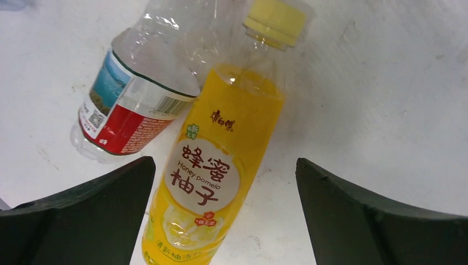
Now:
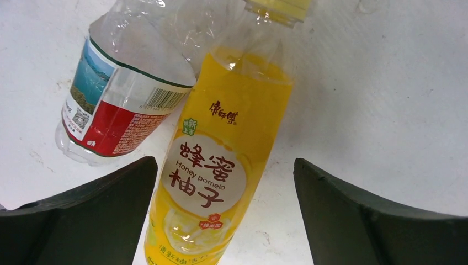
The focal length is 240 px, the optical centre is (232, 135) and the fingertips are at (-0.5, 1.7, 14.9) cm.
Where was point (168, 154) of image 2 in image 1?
[171, 155]
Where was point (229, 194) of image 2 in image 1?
[223, 194]
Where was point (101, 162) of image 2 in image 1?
[109, 160]
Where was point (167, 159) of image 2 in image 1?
[170, 160]
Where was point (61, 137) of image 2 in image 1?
[76, 135]
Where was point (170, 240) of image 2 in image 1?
[167, 236]
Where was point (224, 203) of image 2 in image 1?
[219, 202]
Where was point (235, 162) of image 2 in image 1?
[230, 164]
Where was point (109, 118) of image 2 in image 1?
[122, 120]
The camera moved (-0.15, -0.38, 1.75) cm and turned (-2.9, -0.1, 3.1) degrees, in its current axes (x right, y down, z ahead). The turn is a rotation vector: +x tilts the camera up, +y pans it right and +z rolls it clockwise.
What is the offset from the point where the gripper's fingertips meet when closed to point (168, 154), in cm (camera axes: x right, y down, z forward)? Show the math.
Same point in image 1: (171, 155)
Lens distortion: small
Without the rotation = (171, 155) rotated by (2.9, 0.1, -3.1) degrees = (172, 146)
Disparity in y = 146 - 154 = -8 px, too small to triangulate
Depth: about 14.2 cm
Right of the camera = (x - centre x) * depth / focal length = (168 - 232) * 14.2 / 240 = -3.8 cm
Down from the camera = (y - centre y) * depth / focal length = (154 - 135) * 14.2 / 240 = 1.1 cm
From the fingertips = (right, down, depth) - fingertips = (-3.8, 1.1, 14.2) - (-0.5, 1.7, 14.9) = (-3.3, -0.6, -0.7) cm
If I closed now, would that point be between the fingertips? maybe
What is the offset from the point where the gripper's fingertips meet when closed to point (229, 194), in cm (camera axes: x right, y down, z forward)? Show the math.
Same point in image 1: (223, 194)
Lens distortion: small
Without the rotation = (223, 194) rotated by (2.9, 0.1, -3.1) degrees = (226, 182)
Disparity in y = 182 - 194 = -12 px
Pixels from centre = 182 - 135 = 47 px
Depth = (focal length * move down - pixels from centre * move ahead) / disparity = (240 * (-0.38) - 47 * 1.75) / (-12) = (-91.2 - 82.25) / (-12) = -173.45 / (-12) = 14.5 cm
Right of the camera = (x - centre x) * depth / focal length = (229 - 232) * 14.5 / 240 = -0.2 cm
Down from the camera = (y - centre y) * depth / focal length = (194 - 135) * 14.5 / 240 = 3.6 cm
From the fingertips = (right, down, depth) - fingertips = (-0.2, 3.6, 14.5) - (-0.5, 1.7, 14.9) = (0.3, 1.9, -0.4) cm
If I closed now, would that point be between the fingertips? yes
